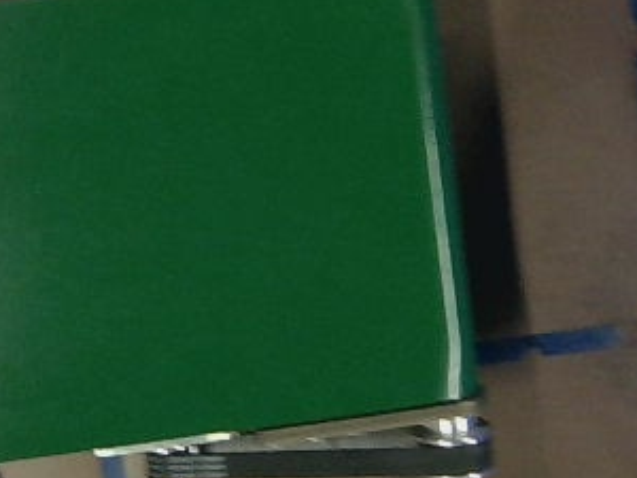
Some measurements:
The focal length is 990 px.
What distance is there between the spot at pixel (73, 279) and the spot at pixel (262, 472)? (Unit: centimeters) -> Around 9.8 centimeters, point to point.
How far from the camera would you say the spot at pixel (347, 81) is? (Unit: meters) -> Roughly 0.323 meters.
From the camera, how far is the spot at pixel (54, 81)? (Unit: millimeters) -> I'd say 311 millimeters.
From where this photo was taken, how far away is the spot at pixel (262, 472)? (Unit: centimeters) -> About 35.3 centimeters.
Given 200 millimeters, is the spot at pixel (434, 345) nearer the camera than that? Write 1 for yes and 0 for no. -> 0
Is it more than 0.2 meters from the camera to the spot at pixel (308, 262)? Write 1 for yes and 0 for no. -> 1
